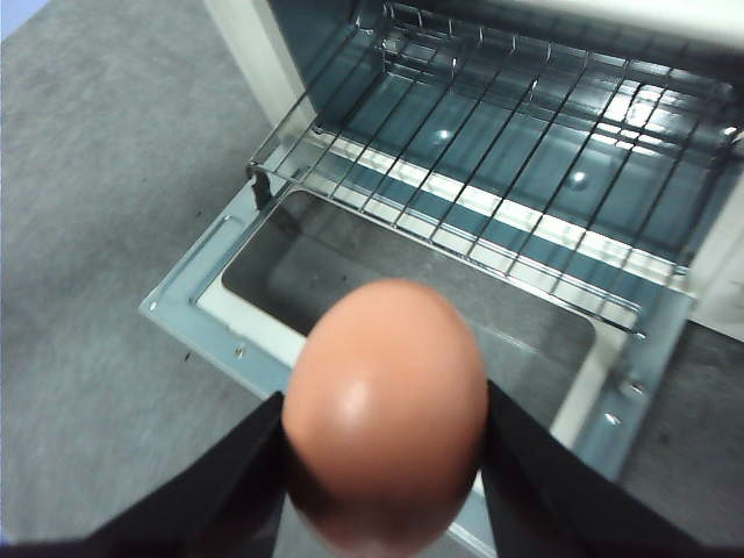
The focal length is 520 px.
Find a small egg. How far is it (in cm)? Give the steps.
Pixel: (384, 407)
Edge pixels: (281, 418), (486, 418)
Size in pixels = 486 - 281 = 205 px
True size ≈ 3.9 cm
Depth = focal length × true size / size in pixels = 520 × 3.9 / 205 = 9.9 cm
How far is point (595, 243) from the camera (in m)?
0.290
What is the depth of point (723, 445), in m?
0.276
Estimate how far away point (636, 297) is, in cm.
30.0
